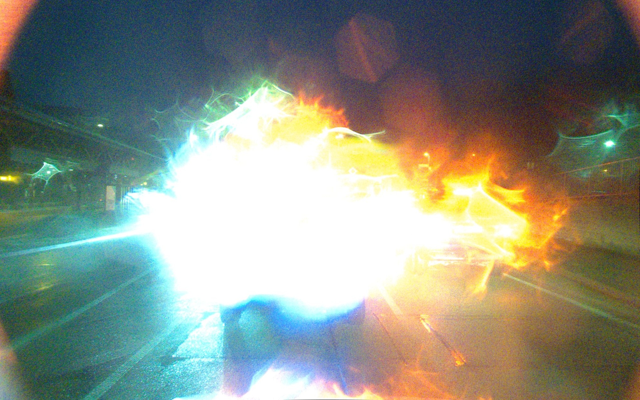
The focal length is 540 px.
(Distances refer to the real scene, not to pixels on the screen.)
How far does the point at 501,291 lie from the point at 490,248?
3.11 feet

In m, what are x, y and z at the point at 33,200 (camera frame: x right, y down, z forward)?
(-30.49, 0.33, 56.24)

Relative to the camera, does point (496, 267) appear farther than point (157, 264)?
No

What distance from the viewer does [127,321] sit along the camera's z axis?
676 centimetres

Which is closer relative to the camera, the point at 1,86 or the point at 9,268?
the point at 9,268

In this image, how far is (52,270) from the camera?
36.9 ft

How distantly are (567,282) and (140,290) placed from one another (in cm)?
758

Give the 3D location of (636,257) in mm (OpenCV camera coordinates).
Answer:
(7758, 1448, 13397)

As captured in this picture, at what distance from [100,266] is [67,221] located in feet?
32.6

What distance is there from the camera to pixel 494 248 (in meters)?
10.3

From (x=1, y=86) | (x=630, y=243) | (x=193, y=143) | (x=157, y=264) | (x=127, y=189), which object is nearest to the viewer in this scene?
(x=157, y=264)

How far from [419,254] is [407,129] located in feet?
133

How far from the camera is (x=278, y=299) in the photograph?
595 cm

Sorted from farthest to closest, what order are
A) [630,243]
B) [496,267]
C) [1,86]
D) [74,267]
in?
[1,86], [630,243], [74,267], [496,267]

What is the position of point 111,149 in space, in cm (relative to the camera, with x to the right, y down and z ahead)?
(-1315, -277, 3307)

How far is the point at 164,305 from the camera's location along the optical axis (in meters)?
7.66

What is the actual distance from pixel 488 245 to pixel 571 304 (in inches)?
89.1

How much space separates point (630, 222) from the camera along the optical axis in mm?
14035

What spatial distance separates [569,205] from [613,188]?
9.52ft

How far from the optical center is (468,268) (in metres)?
10.2

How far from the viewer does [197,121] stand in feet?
51.7

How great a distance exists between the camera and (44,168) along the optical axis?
23.1 m

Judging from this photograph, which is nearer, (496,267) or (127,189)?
(496,267)
